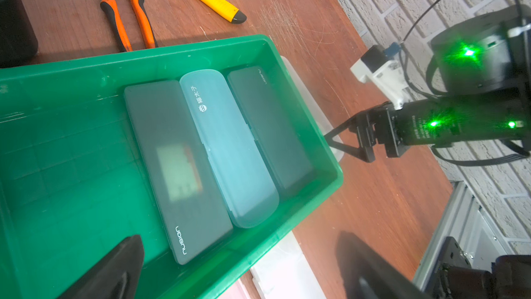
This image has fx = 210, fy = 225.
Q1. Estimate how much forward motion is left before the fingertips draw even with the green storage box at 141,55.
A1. ~17.9 centimeters.

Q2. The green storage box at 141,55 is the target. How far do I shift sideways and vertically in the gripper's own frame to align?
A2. Left 11.3 centimeters; up 4.5 centimeters.

